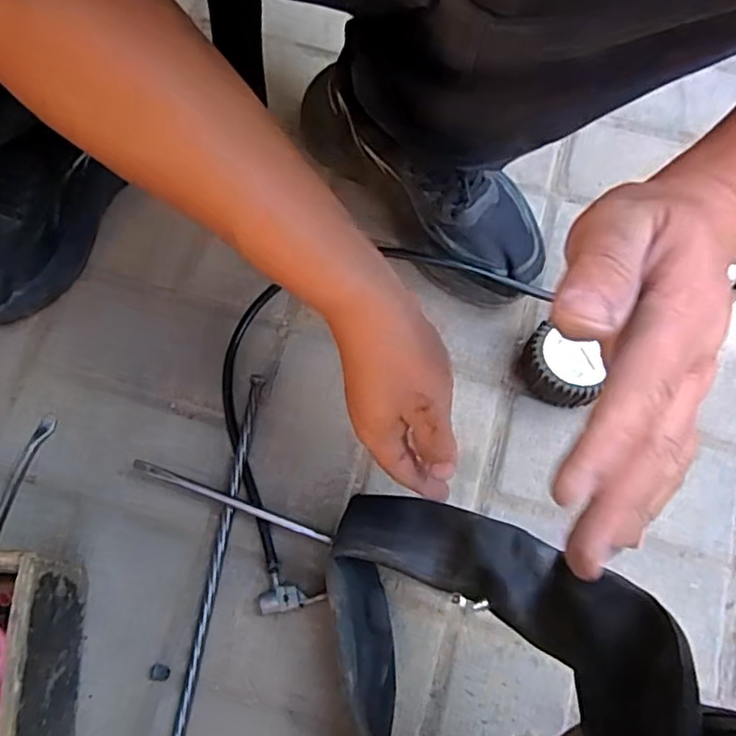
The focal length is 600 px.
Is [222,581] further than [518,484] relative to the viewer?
No

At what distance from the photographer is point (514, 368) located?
530 millimetres

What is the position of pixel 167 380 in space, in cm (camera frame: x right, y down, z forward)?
(-17.2, 1.1, 49.5)

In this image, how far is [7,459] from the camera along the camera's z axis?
1.497ft

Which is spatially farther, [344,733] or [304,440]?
[304,440]

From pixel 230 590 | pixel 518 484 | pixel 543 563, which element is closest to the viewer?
pixel 543 563

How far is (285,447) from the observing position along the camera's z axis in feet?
1.595

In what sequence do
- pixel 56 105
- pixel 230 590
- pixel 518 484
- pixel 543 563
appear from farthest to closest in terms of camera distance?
pixel 518 484 → pixel 230 590 → pixel 543 563 → pixel 56 105

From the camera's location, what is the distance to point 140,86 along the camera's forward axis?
28.0 centimetres

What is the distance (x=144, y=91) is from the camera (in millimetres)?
281

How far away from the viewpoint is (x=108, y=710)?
15.49 inches

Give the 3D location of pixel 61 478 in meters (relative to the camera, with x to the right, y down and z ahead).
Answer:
(-0.245, 0.088, 0.448)

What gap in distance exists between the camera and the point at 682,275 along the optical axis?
0.702ft

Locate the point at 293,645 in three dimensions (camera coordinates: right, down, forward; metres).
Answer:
(-0.055, 0.209, 0.427)

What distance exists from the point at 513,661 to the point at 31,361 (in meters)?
0.462

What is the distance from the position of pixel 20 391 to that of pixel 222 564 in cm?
23.2

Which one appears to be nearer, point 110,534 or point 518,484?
point 110,534

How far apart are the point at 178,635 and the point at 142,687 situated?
0.044 meters

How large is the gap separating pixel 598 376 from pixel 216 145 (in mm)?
342

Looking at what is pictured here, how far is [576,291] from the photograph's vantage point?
20.2cm

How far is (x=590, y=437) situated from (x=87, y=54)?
0.261 meters

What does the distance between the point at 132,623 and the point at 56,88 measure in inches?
13.94

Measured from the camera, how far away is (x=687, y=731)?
0.691 ft
